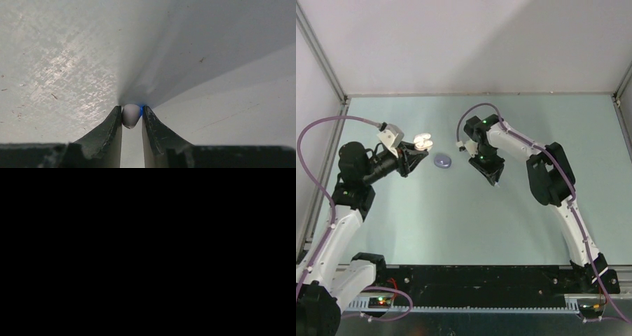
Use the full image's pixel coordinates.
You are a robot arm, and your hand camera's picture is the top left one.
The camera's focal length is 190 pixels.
The spot at pixel (69, 99) and the small white earbud near (130, 114): distance?
A: 0.017 m
B: 0.028 m
C: 0.010 m
D: 0.048 m
D: 0.048 m

Which sits in front relative to the camera, the spot at pixel (45, 63) or the small white earbud near (130, 114)?
A: the small white earbud near (130, 114)
B: the spot at pixel (45, 63)
B: the spot at pixel (45, 63)

Tell me the distance from the viewpoint to the spot at pixel (1, 26).
A: 0.137 m
B: 0.092 m
C: 0.042 m
D: 0.062 m
B: 0.092 m

Depth reading at the spot at pixel (84, 18)?
A: 0.090 m
B: 0.011 m
C: 0.023 m
D: 0.045 m
A: 0.090 m

Which of the spot at pixel (244, 47) and the spot at pixel (69, 99) is at the front, depth-wise?
A: the spot at pixel (69, 99)
B: the spot at pixel (244, 47)
B: the spot at pixel (244, 47)

How far back from the lens is the spot at pixel (255, 13)?
A: 0.051 m
B: 0.029 m
C: 0.017 m
D: 0.089 m
D: 0.089 m

i need the depth for the spot at pixel (234, 103)
A: 0.512 m
B: 0.145 m
C: 0.272 m
D: 0.077 m
B: 0.145 m

If I drew a straight line from the spot at pixel (255, 13) to the spot at pixel (244, 47), how long would it be?
A: 0.019 m
B: 0.040 m
A: 0.019 m

